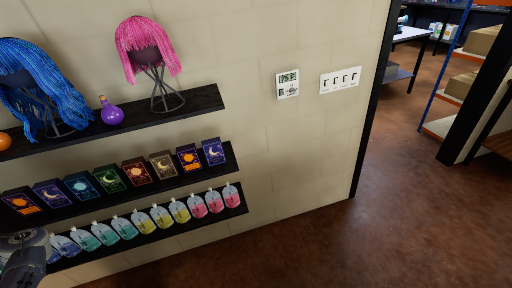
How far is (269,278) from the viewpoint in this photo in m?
1.594

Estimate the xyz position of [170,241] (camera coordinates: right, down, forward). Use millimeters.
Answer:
(-667, 760, 1715)

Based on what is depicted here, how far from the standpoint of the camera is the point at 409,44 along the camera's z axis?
5.188 metres

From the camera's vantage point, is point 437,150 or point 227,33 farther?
point 437,150

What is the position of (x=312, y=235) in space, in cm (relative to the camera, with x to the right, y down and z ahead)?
(46.5, 75.2, 180.8)

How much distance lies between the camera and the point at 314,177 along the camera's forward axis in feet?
5.711

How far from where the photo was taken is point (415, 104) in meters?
3.154

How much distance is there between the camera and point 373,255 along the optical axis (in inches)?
64.27

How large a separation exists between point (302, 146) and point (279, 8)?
844mm

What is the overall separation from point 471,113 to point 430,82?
7.090ft

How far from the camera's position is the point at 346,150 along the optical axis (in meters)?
1.659

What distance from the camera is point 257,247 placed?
1.784 metres

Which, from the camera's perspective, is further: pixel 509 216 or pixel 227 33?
pixel 509 216

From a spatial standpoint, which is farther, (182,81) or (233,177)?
(233,177)

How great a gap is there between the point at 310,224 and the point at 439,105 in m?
2.692

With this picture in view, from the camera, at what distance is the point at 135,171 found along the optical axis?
1.046 m

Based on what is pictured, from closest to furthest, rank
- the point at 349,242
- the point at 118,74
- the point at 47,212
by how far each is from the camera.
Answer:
the point at 118,74
the point at 47,212
the point at 349,242

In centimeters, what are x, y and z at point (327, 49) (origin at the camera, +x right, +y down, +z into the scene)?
(37.6, -49.8, 115.8)

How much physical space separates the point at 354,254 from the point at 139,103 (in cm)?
175.4

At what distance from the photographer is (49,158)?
1093 millimetres

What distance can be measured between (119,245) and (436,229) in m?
2.249

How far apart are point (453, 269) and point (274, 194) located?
130.8cm

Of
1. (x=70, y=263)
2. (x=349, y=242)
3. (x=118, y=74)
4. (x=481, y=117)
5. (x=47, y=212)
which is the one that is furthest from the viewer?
(x=481, y=117)
